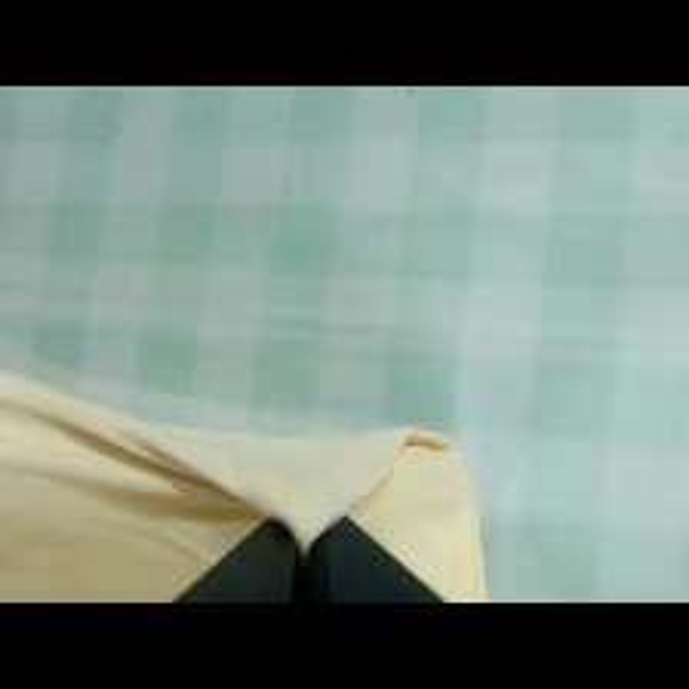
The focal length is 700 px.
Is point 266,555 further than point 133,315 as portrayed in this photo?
No

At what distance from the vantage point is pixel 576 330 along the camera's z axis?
15.29 inches

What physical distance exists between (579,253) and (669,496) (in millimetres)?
138

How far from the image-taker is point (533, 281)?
39.7cm

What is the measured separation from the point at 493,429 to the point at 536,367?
0.042m

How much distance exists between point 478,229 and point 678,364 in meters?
0.129

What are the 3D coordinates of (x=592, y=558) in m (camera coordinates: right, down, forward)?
(0.155, 0.093, 0.375)

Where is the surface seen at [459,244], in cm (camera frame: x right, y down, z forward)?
(9.3, -8.0, 40.8)

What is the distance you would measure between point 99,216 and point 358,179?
17.5 cm

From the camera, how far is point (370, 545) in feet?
0.522

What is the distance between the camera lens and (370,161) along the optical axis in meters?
0.424

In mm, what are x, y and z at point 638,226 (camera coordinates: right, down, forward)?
(185, -86, 387)

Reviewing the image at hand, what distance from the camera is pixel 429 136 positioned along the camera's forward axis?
16.40 inches

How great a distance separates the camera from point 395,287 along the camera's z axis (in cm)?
41.6

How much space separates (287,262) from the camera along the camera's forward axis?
43.4cm

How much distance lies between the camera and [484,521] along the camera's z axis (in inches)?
15.34

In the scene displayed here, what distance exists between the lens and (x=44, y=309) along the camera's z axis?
472 mm

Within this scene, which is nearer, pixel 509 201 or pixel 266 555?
pixel 266 555

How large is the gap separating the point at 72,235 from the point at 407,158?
0.742 feet

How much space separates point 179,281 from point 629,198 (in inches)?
10.54

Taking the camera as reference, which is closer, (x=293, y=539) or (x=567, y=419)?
(x=293, y=539)
